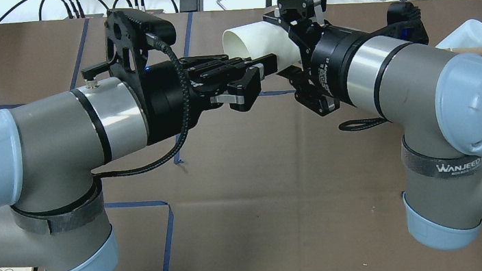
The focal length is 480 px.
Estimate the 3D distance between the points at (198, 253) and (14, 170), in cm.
47.6
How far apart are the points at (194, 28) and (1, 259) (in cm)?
75.7
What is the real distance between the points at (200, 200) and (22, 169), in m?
0.501
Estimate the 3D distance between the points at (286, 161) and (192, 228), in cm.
21.8
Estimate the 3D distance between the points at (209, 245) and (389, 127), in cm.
41.5
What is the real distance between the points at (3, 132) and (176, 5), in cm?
89.1
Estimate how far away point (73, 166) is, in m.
0.431
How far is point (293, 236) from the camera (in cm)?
85.8
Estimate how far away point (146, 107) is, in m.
0.458
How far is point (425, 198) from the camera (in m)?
0.457
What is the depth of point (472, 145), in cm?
38.8
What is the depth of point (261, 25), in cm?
57.6
